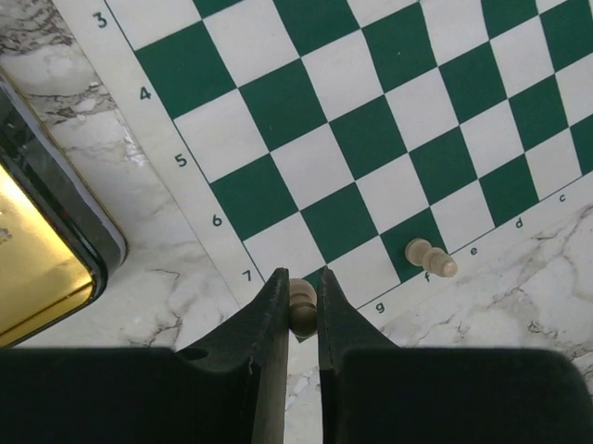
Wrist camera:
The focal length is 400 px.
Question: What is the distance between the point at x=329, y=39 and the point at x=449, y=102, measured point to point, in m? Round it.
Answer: 0.08 m.

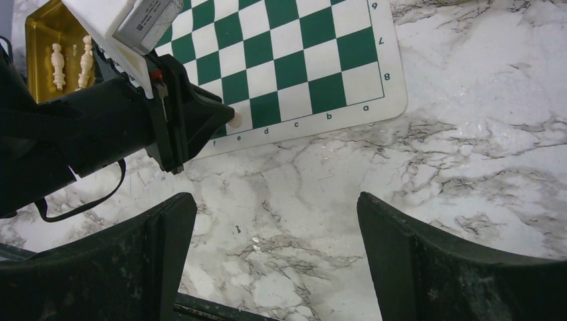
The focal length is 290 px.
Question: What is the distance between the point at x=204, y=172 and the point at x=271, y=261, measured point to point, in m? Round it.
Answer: 0.14 m.

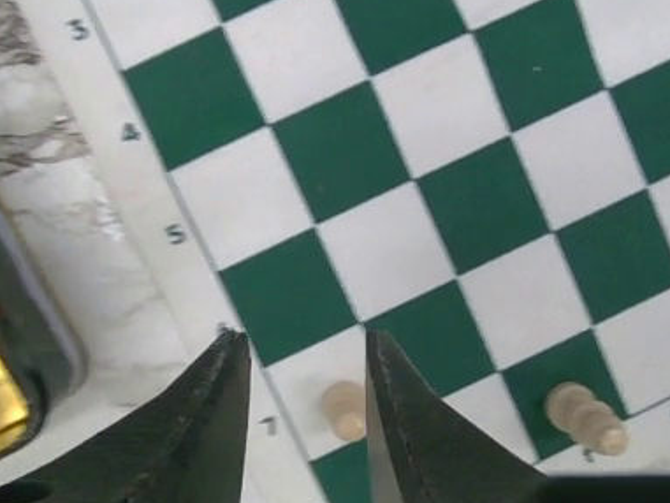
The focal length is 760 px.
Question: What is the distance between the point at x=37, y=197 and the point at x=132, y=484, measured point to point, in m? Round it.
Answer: 0.20 m.

